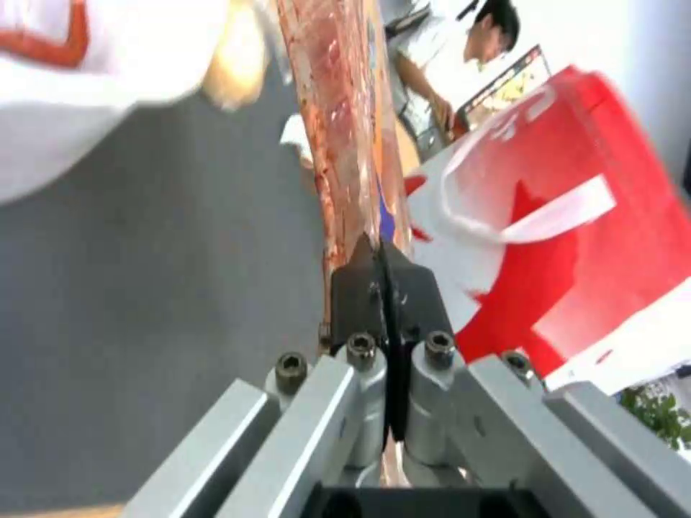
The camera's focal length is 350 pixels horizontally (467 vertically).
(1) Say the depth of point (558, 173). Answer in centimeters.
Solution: 31.3 centimeters
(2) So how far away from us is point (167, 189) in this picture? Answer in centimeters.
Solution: 21.2 centimeters
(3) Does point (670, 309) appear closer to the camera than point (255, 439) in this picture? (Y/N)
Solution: N
